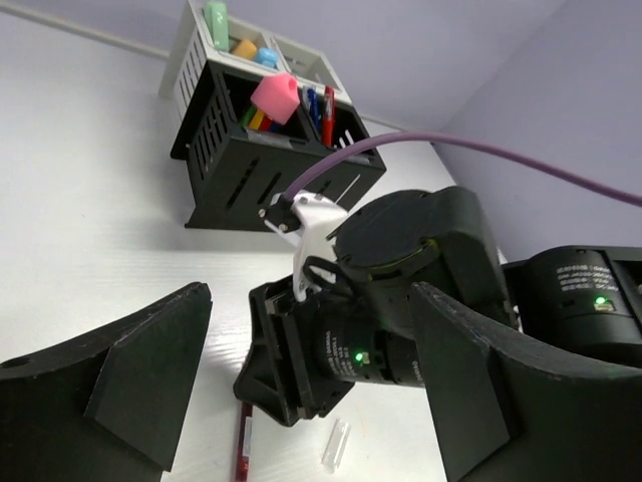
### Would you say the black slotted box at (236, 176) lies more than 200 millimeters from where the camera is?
Yes.

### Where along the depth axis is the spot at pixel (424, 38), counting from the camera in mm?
715 millimeters from the camera.

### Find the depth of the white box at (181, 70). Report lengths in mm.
About 455 millimeters from the camera.

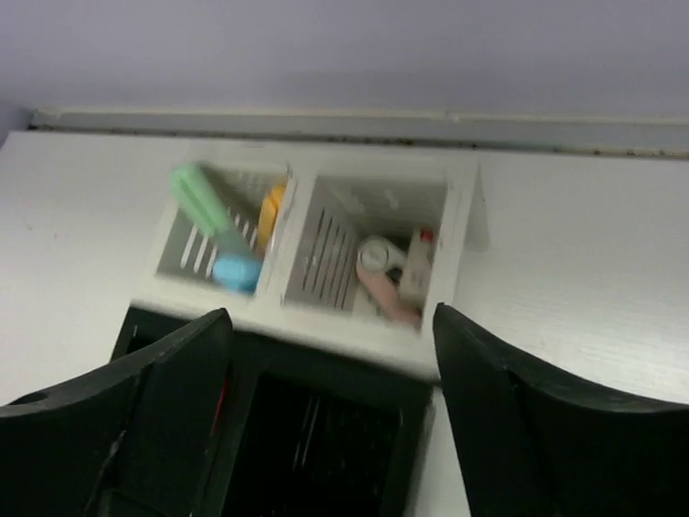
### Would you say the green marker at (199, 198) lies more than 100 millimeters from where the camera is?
Yes.

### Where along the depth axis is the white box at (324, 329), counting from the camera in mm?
209 millimeters from the camera.

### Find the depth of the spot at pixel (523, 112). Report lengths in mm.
About 348 millimeters from the camera.

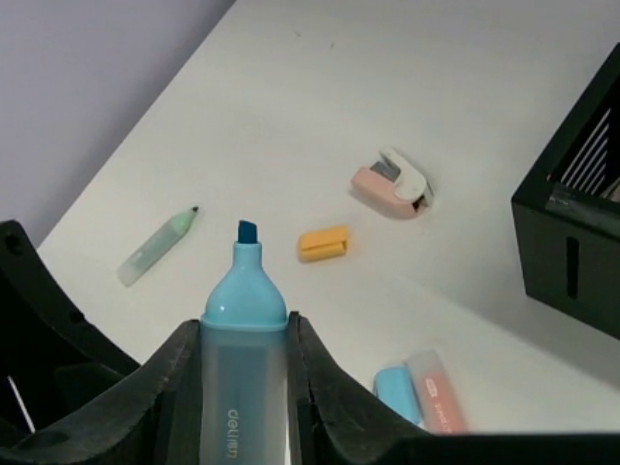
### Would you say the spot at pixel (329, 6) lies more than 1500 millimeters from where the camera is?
No.

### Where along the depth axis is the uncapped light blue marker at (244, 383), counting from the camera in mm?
145 millimeters from the camera.

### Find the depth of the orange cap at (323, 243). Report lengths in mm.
About 458 millimeters from the camera.

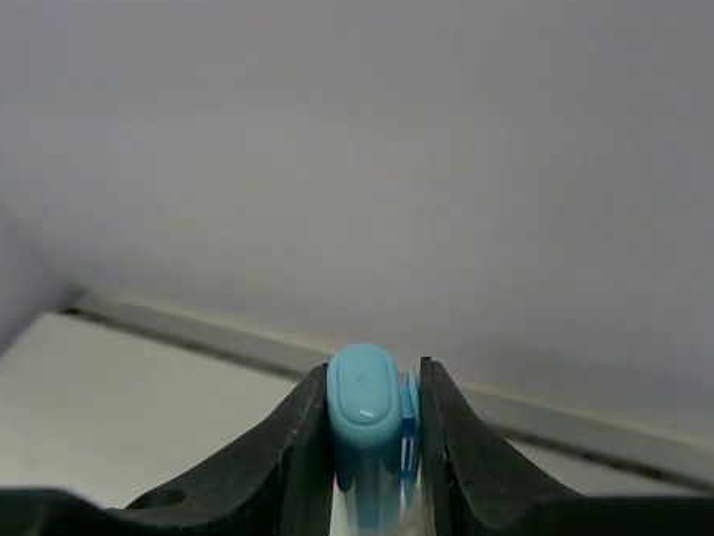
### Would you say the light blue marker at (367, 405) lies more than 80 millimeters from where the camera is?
Yes.

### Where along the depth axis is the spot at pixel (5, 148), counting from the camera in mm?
518 millimeters from the camera.

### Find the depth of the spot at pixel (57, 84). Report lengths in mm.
About 419 millimeters from the camera.

